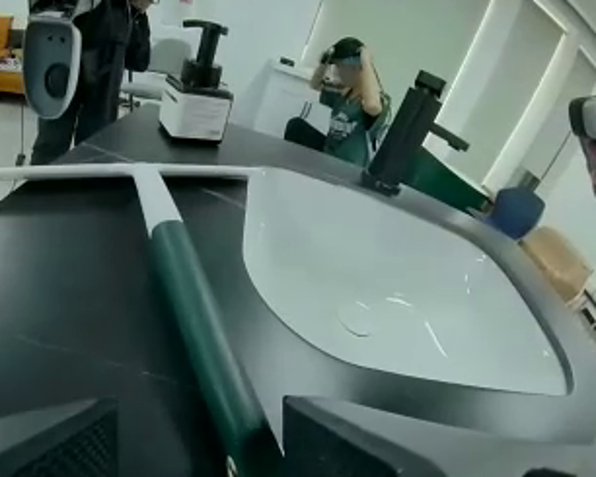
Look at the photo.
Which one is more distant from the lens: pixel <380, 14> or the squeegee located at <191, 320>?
Pixel <380, 14>.
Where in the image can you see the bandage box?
The camera can't see the bandage box from here.
